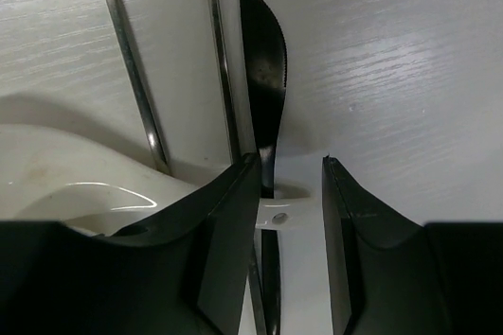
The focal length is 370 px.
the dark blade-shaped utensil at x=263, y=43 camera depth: 5.1 inches
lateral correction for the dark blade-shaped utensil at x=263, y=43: 0.3 inches to the left
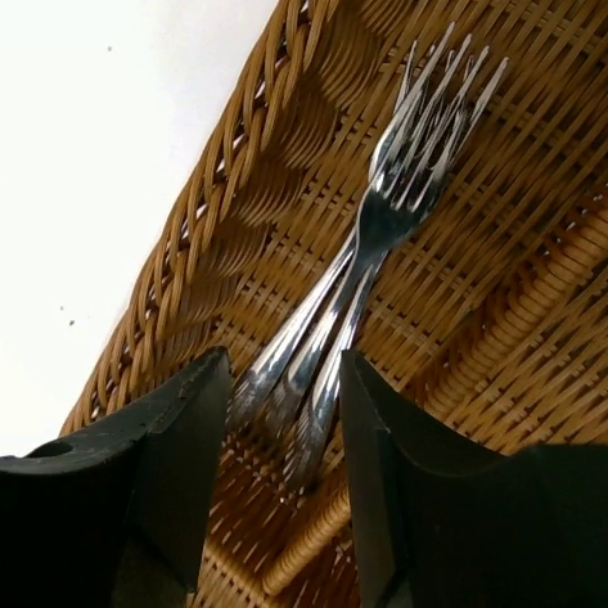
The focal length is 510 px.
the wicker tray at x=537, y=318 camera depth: 5.2 inches
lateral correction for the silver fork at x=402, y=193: 1.6 inches to the right
